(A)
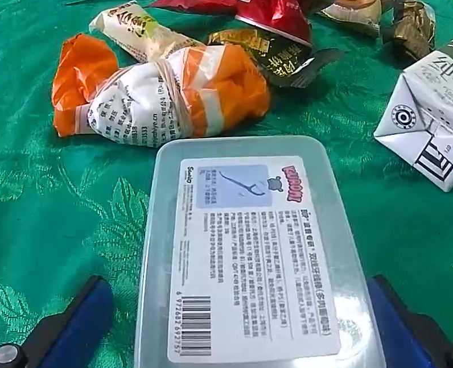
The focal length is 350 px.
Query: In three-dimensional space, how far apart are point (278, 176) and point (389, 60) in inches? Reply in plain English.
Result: ~7.0 inches
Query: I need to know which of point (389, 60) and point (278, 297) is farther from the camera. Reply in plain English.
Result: point (389, 60)
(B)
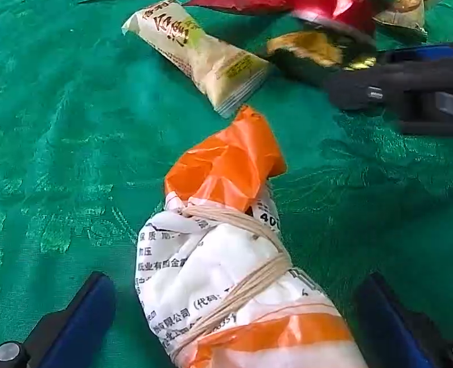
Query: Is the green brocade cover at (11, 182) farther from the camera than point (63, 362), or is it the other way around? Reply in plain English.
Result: It would be the green brocade cover at (11, 182).
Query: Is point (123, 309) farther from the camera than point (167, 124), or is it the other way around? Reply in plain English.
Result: Point (167, 124), by depth.
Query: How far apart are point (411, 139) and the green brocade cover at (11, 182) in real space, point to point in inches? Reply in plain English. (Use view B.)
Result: The distance is about 7.7 inches.
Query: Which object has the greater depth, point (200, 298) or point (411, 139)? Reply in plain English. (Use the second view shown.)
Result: Point (411, 139) is more distant.
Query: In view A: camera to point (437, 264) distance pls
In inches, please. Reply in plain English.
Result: 4.7 inches or so.
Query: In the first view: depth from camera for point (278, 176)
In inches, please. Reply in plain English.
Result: Maybe 4.2 inches.
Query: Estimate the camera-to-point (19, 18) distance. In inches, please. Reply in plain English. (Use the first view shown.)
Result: Estimated at 11.0 inches.
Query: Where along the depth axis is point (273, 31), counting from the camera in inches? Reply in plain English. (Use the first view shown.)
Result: Depth: 7.3 inches.
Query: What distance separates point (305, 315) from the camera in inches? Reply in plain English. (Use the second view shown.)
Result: The depth is 2.9 inches.
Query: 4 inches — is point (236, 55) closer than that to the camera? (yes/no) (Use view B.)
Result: No
